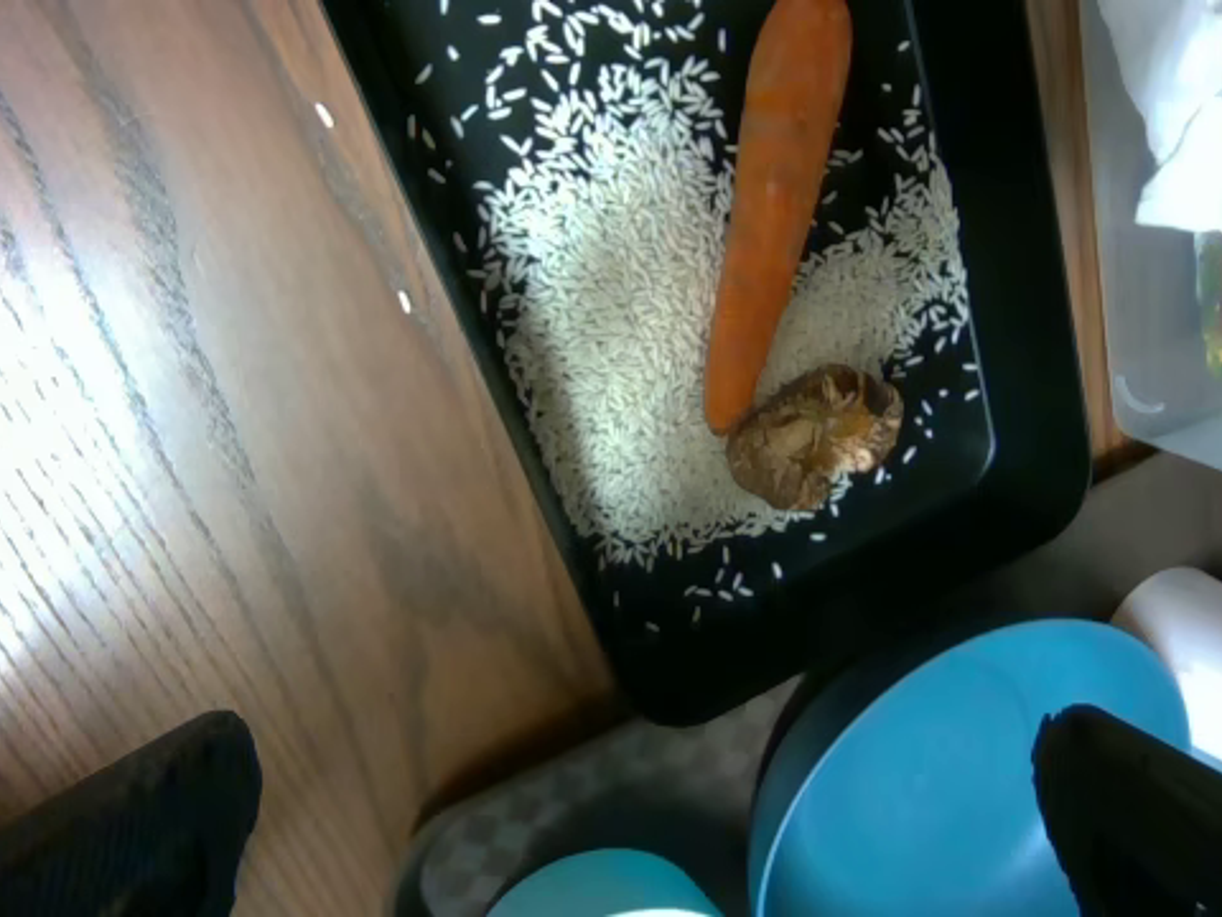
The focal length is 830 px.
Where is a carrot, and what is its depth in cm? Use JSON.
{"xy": [805, 42], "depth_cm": 23.4}
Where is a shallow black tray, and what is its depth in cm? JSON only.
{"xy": [981, 500], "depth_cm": 32.9}
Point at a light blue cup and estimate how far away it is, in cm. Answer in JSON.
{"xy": [596, 877], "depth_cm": 30.2}
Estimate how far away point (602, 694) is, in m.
0.31
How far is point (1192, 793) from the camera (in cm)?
7.2
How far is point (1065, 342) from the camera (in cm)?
28.5
